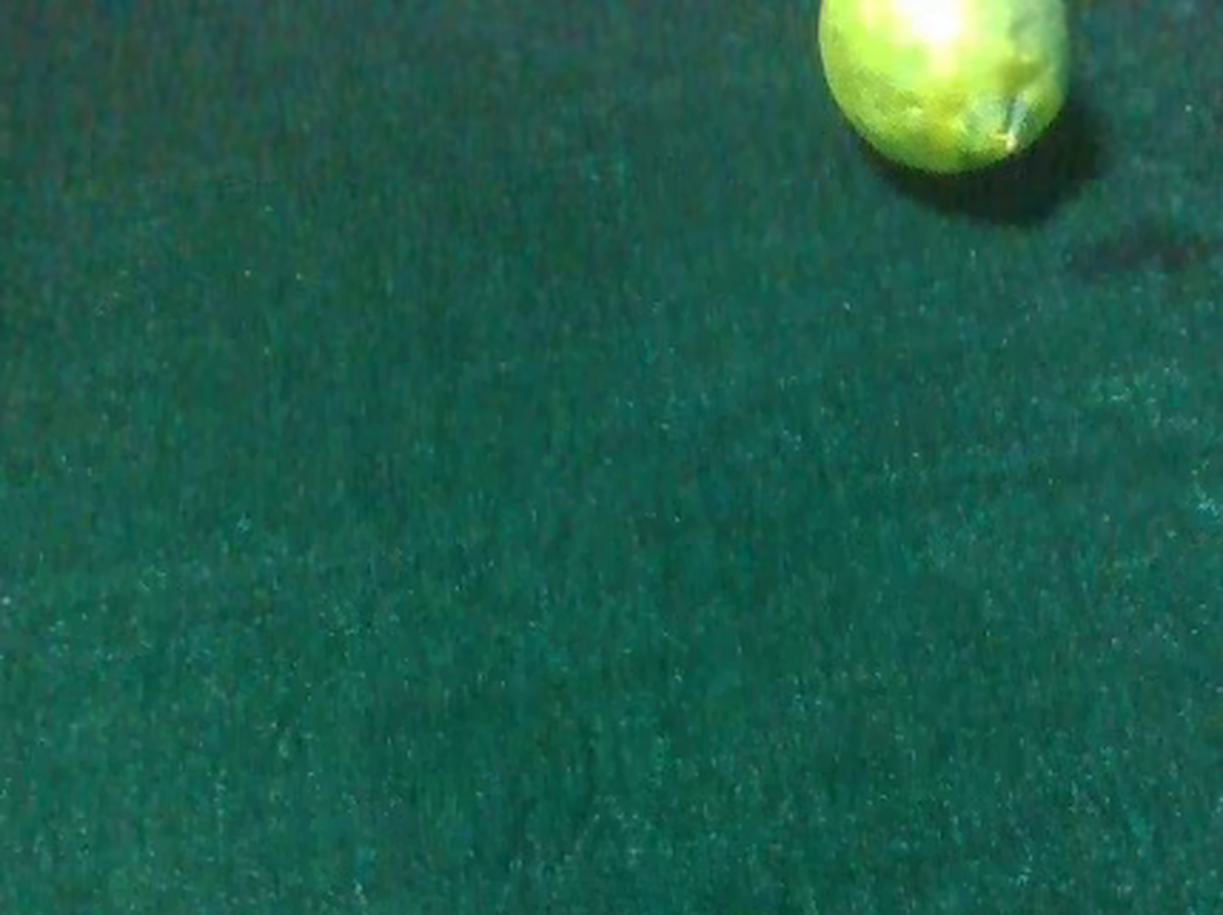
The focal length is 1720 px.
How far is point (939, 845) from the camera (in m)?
0.39
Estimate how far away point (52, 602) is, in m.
0.44
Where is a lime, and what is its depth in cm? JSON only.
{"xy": [945, 66], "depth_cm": 46.4}
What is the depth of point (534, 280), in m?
0.49
